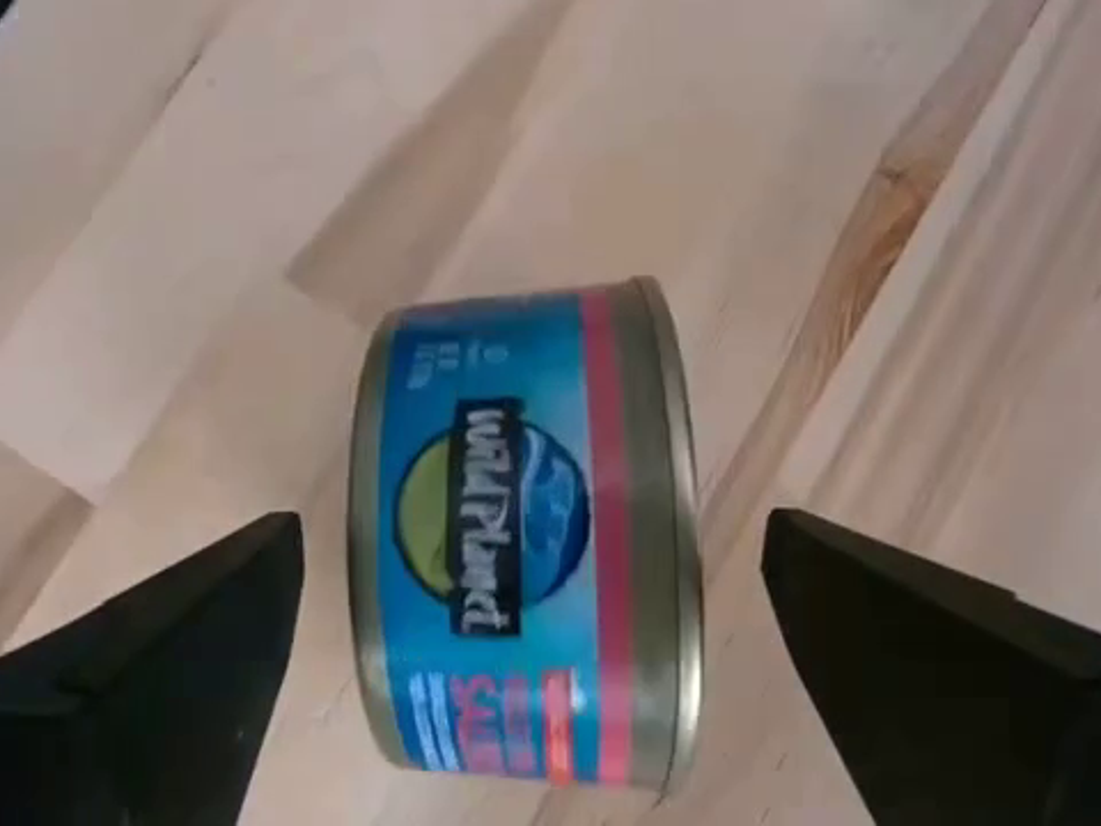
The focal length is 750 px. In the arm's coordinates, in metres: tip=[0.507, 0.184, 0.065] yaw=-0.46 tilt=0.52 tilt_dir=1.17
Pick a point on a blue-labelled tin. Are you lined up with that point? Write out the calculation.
Blue-labelled tin: at (514, 540)
Going straight down, the gripper lands at: (545, 541)
Gap right in the image ≈ -0.004 m
Gap up in the image ≈ 0.000 m
Image right, in the arm's axes = (cos(yaw), sin(yaw)) = (cos(-0.46), sin(-0.46)) = (0.896, -0.444)
Image up, in the arm's axes = (-sin(yaw), cos(yaw)) = (0.444, 0.896)
Move = gap right · image right + gap up · image up = -0.004 · (0.896, -0.444) + 0.000 · (0.444, 0.896) = (-0.004, 0.002) m
Target = tip + move = (0.507, 0.184) + (-0.004, 0.002) = (0.503, 0.186) m
Length of the move = √((-0.004)² + 0.002²) = 0.004 m
Lined up (within 0.02 m)? 0.004 < 0.02, so yes
